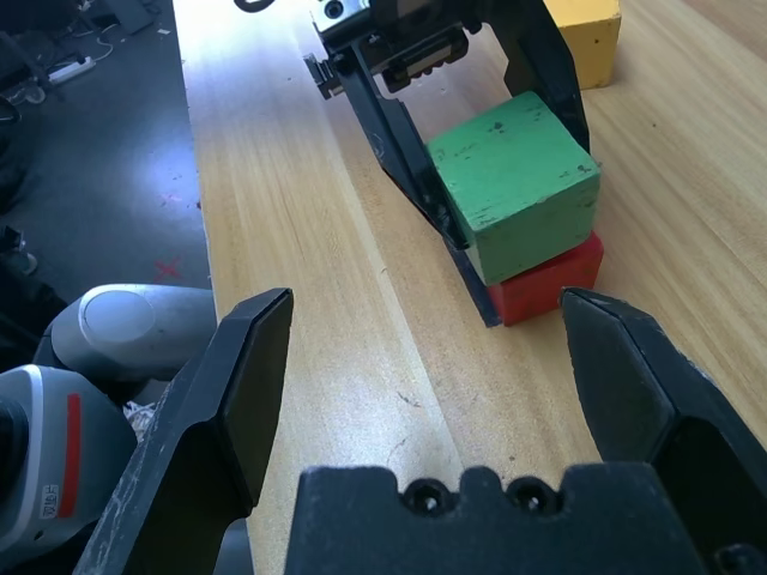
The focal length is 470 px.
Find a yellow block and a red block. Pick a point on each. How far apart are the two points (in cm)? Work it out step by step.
Yellow block: pixel (586, 42), depth: about 24.6 cm
Red block: pixel (545, 282), depth: about 18.5 cm
Difference in the image plane: about 13.5 cm
Depth difference = 24.6 - 18.5 = 6.1 cm
Total distance = sqrt(difference in the image plane^2 + depth difference^2) = sqrt(13.5^2 + 6.1^2) = 14.8 cm
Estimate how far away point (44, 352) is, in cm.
44.9
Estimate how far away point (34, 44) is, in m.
2.243
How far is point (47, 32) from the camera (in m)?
2.247
